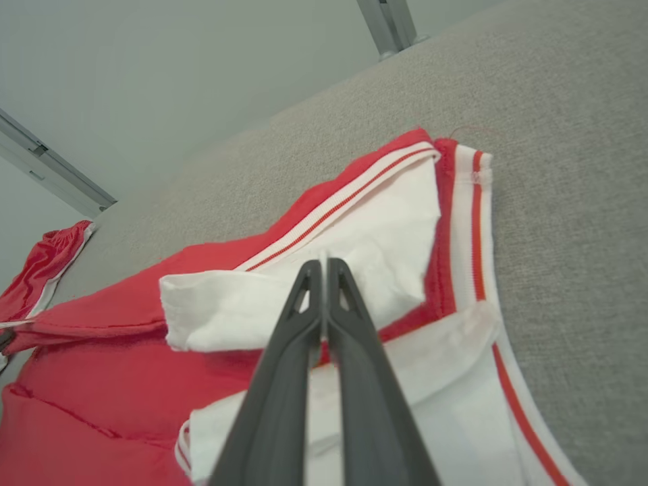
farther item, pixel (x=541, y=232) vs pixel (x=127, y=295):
pixel (x=127, y=295)
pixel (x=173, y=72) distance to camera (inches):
30
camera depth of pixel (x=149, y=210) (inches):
16
